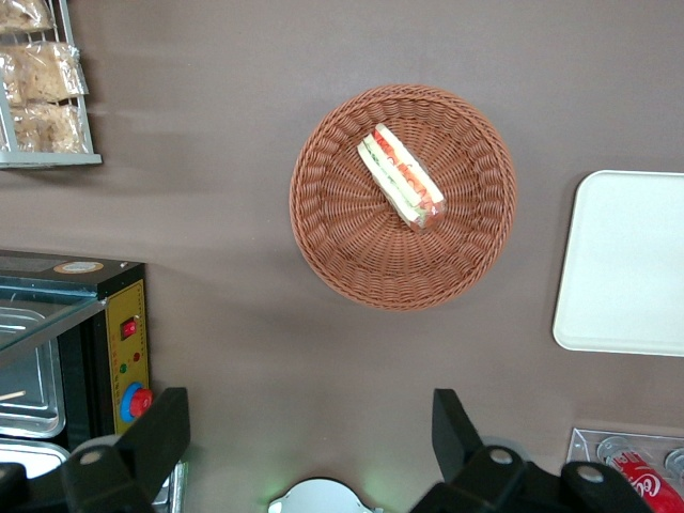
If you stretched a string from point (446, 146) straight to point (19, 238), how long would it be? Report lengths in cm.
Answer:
66.3
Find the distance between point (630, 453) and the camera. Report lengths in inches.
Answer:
24.9
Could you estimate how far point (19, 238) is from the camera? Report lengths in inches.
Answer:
25.5
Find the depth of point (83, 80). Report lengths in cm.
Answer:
56.2
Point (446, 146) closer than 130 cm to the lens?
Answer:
Yes
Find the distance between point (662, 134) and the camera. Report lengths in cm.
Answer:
54.6
